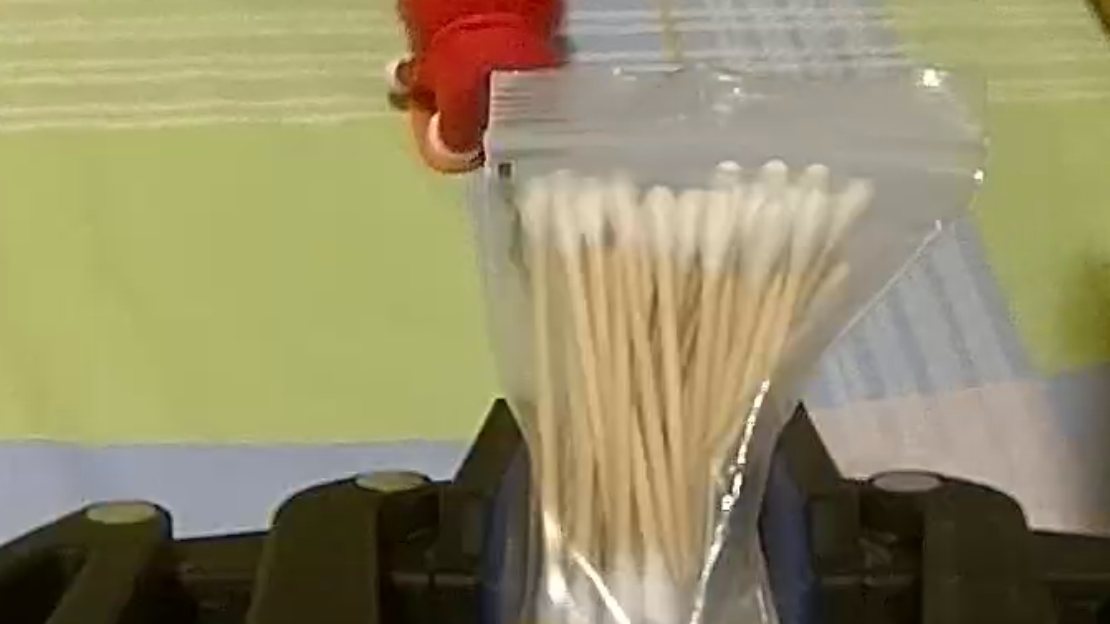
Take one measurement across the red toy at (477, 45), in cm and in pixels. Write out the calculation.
True span ≈ 4.1 cm
Edge pixels: (411, 45), (559, 45)
Span in the image = 559 − 411 = 148 px
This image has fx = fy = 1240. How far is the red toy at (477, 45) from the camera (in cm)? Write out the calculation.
Depth = focal length × true span / span in the image = 1240 × 4.1 / 148 = 34.4 cm
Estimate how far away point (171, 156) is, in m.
0.318
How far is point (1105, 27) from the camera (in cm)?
42.8
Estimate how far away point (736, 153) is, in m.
0.156
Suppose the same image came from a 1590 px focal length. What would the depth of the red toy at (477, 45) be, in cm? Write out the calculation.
Depth = focal length × true span / span in the image = 1590 × 4.1 / 148 = 44.0 cm
